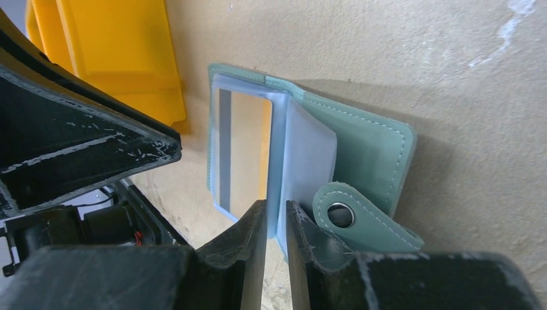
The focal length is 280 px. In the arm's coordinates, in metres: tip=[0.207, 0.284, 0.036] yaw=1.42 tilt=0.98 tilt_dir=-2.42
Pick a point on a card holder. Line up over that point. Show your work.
Card holder: pixel (374, 143)
Going straight down, the gripper lands at: (307, 196)
Error right in the image ~ 0.044 m
Error up in the image ~ 0.040 m
Image right, in the arm's axes = (cos(yaw), sin(yaw)) = (cos(1.42), sin(1.42)) = (0.150, 0.989)
Image up, in the arm's axes = (-sin(yaw), cos(yaw)) = (-0.989, 0.150)
Move = error right * image right + error up * image up = 0.044 * (0.150, 0.989) + 0.040 * (-0.989, 0.150) = (-0.033, 0.050) m
Goal = tip + move = (0.207, 0.284) + (-0.033, 0.050) = (0.174, 0.334) m
Distance to move = sqrt((-0.033)**2 + 0.050**2) = 0.060 m
Lined up to begin with (within 0.02 m)? 0.060 >= 0.02, so no
